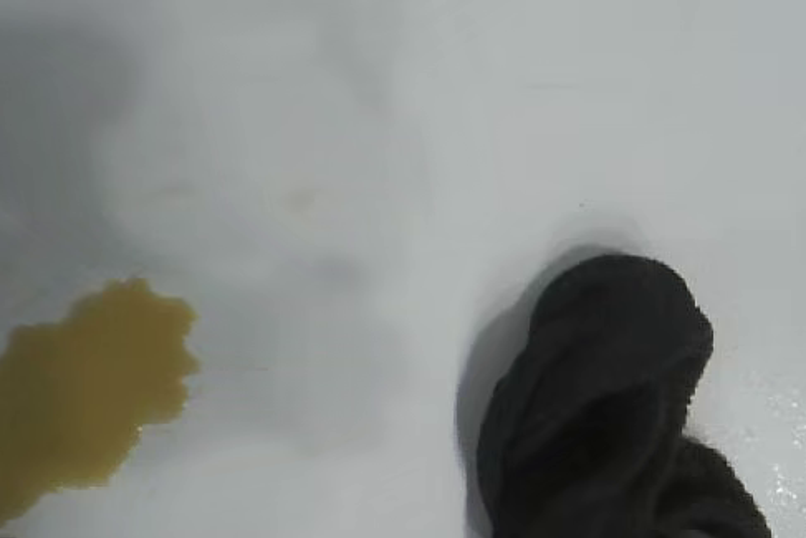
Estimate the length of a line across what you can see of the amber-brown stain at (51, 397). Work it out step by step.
Actual size ~ 5.9 cm
Endpoints: (18, 328), (94, 486)
Size in pixels = sqrt((94 - 18)**2 + (486 - 328)**2) = 175 px
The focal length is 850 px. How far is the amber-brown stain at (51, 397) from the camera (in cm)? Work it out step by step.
Distance from the camera = focal length * actual size / size in pixels = 850 * 5.9 / 175 = 28.7 cm
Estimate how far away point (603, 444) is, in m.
0.225
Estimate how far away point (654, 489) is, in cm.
22.5
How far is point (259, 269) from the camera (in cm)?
27.0
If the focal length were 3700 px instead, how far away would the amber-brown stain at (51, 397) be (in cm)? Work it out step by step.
Distance from the camera = focal length * actual size / size in pixels = 3700 * 5.9 / 175 = 124.7 cm
